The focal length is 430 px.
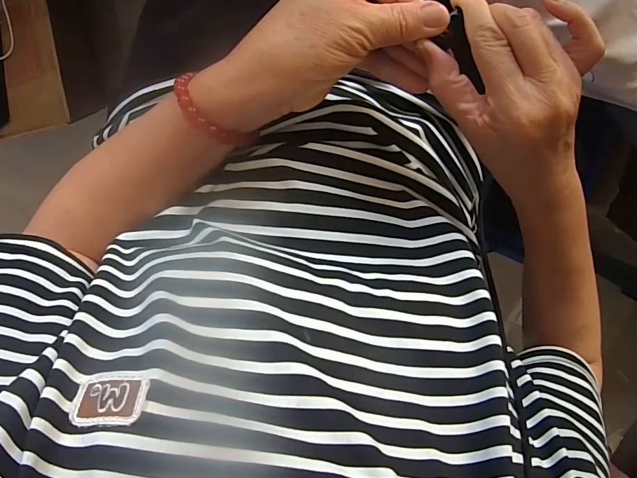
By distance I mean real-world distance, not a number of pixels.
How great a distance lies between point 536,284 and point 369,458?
20.9 centimetres

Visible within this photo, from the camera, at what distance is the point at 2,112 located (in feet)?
1.647

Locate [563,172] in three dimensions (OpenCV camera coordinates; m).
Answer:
(0.158, -0.043, 0.241)

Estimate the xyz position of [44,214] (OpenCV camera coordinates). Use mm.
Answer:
(-189, -20, 257)

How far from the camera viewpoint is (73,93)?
2.042 feet

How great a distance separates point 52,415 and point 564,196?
309 millimetres

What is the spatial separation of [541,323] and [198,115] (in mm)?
295

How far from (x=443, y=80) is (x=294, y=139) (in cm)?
10.7

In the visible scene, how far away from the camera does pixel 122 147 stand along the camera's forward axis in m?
0.242

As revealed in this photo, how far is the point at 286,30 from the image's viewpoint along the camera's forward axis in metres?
0.207

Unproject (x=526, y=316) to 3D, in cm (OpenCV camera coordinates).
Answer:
(18.5, 6.2, 34.2)

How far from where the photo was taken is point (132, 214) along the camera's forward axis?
0.256 m

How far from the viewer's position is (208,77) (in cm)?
22.2

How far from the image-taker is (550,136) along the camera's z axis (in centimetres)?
20.8

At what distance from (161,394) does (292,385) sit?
0.058 m

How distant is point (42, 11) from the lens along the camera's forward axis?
1.511 ft

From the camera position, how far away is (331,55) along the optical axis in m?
0.211
